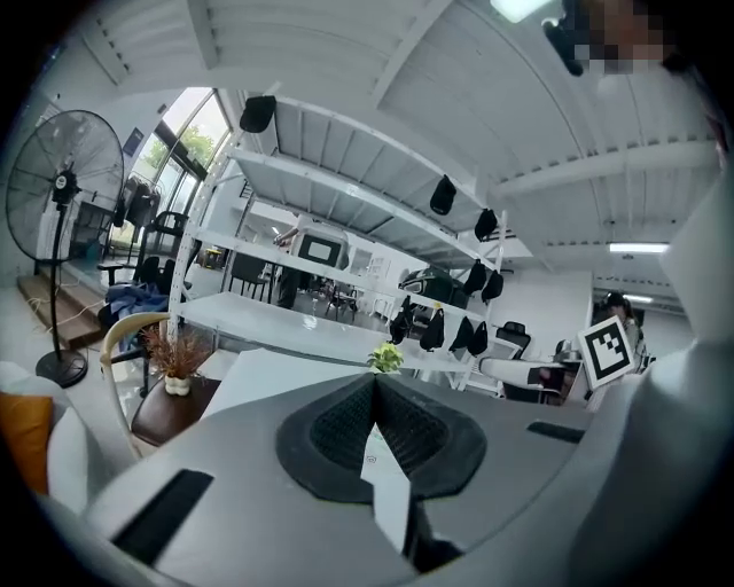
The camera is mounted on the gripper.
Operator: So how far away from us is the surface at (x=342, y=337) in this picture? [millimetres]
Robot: 1065 millimetres
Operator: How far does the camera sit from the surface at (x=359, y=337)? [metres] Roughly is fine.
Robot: 1.18 metres
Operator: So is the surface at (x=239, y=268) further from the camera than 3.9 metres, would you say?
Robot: No
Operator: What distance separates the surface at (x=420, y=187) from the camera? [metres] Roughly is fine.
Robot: 1.18 metres
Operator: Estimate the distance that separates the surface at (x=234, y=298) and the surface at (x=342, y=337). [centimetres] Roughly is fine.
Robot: 80 centimetres
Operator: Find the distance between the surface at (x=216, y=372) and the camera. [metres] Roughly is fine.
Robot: 0.86 metres
